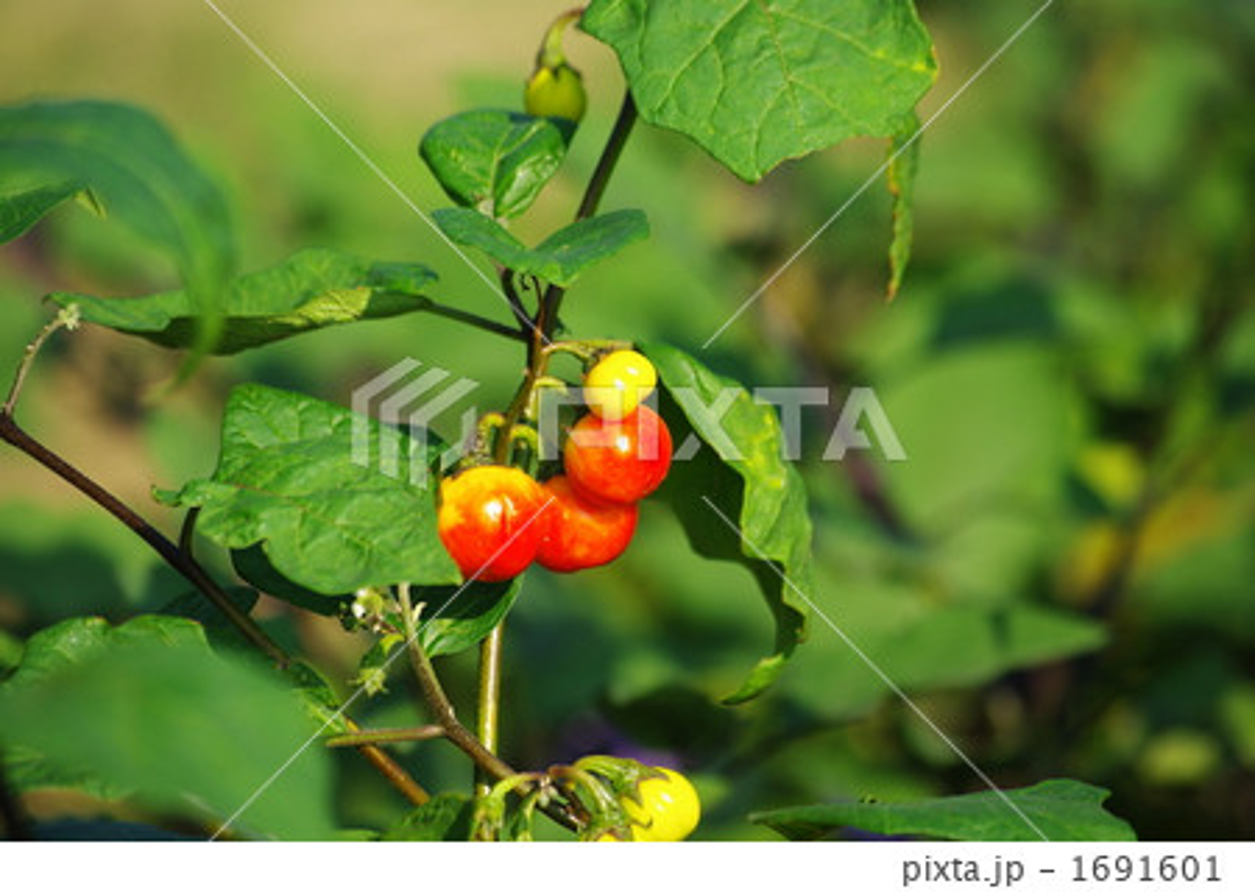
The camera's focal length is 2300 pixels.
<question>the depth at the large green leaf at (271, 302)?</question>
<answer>Approximately 0.527 m.</answer>
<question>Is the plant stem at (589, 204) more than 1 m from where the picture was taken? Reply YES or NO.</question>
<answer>NO</answer>
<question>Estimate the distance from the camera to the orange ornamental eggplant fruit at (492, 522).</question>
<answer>Estimated at 0.487 m.</answer>
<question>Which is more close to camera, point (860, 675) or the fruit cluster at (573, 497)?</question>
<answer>It's the fruit cluster at (573, 497).</answer>
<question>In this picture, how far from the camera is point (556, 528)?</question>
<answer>Around 0.514 m.</answer>
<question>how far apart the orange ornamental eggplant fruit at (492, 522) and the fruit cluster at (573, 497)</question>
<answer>~0.035 m</answer>
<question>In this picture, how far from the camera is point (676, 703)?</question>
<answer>Looks like 0.743 m.</answer>
